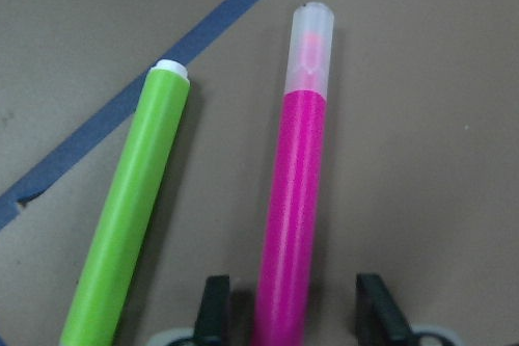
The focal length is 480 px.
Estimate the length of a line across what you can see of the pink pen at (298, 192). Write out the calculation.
Physical span ≈ 1.5 cm
Edges: (272, 189), (316, 194)
Span in pixels = √((316 − 272)² + (194 − 189)²) = 44 px
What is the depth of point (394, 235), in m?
0.164
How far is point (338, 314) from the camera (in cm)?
15.6
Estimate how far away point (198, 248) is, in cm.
16.4
